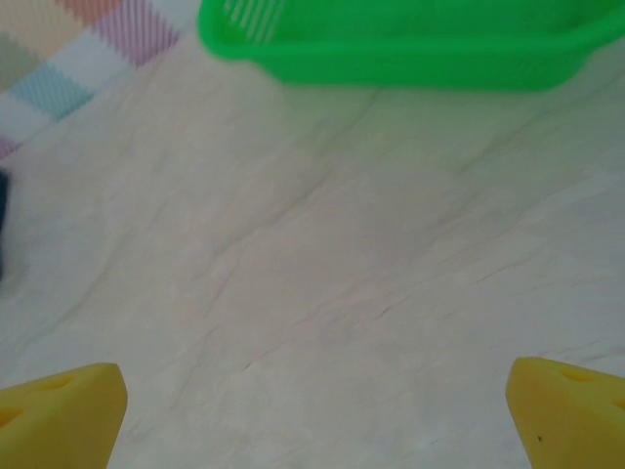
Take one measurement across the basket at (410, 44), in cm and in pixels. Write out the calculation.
Actual span: about 31.4 cm
Edge pixels: (204, 45), (604, 45)
Span in the image = 604 - 204 = 400 px
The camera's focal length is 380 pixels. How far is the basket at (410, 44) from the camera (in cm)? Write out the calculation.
Distance = focal length * actual span / span in the image = 380 * 31.4 / 400 = 29.8 cm
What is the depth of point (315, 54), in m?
0.316
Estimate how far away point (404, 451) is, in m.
0.283
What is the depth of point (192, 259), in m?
0.418
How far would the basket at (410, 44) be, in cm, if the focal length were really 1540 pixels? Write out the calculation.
Distance = focal length * actual span / span in the image = 1540 * 31.4 / 400 = 120.9 cm
